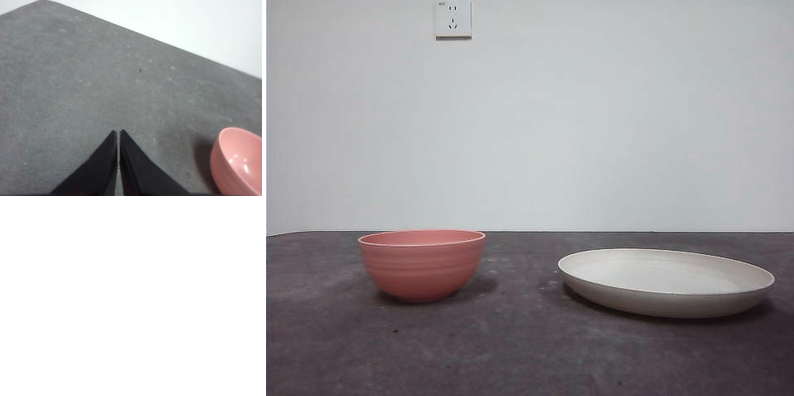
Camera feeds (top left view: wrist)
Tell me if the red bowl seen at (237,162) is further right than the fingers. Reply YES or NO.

YES

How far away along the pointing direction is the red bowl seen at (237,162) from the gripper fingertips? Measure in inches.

5.7 inches

